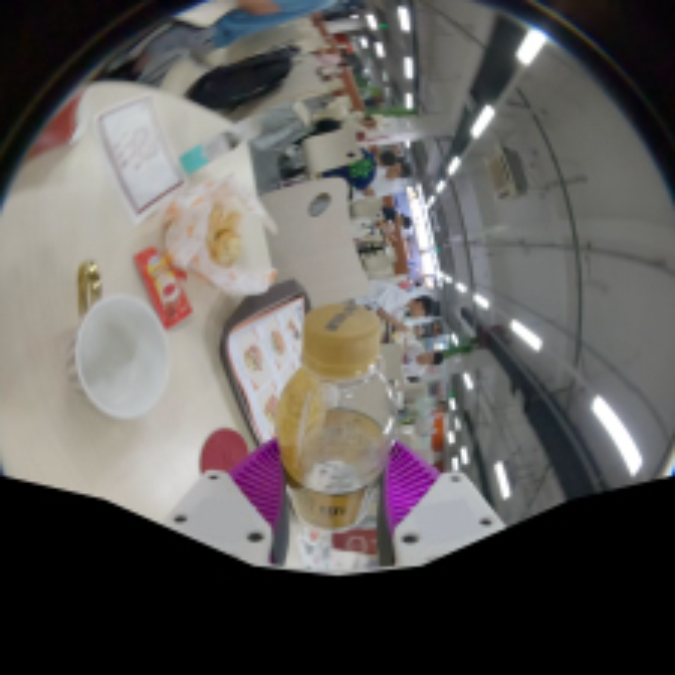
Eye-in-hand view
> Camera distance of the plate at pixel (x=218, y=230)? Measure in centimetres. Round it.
It's 26 cm away.
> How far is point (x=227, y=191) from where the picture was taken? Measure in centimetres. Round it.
Depth: 26 cm.
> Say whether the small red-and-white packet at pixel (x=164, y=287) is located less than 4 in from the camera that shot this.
no
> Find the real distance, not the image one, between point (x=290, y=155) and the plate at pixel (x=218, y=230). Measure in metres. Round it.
Around 2.86 m, point to point.
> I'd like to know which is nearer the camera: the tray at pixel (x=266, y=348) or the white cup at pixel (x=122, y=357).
The white cup is the nearer one.
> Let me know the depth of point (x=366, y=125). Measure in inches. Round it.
I'd say 81 in.
